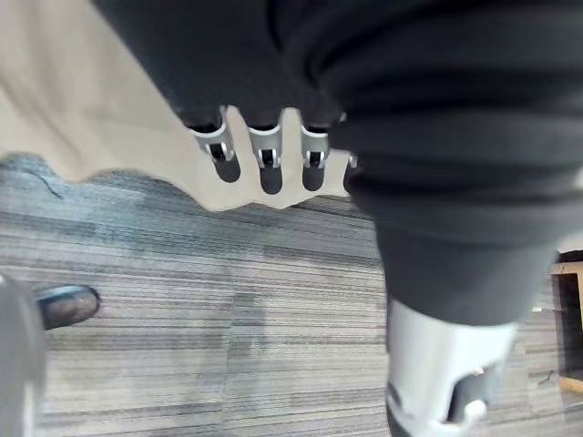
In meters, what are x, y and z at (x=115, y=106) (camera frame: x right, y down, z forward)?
(-0.150, -0.098, 0.223)

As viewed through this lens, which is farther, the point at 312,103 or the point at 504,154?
the point at 312,103

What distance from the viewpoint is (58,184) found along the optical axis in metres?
0.45

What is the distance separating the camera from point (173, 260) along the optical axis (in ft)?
1.63

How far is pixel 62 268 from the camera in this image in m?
0.44

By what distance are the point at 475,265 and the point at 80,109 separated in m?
0.29

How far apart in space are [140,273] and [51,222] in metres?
0.16

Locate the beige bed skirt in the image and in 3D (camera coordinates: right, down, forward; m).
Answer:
(82,101), at (-0.174, -0.101, 0.219)

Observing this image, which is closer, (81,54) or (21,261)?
(81,54)

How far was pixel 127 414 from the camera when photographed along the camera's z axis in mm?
438

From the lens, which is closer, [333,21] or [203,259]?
[333,21]

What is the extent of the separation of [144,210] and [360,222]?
0.46 meters

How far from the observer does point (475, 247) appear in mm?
48

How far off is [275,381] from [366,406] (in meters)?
0.22

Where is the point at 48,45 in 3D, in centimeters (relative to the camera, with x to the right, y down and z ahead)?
(-16.4, -12.0, 17.6)

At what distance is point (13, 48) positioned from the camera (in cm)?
17.5

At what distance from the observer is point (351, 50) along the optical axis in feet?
0.15

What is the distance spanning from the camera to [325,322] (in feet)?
1.92
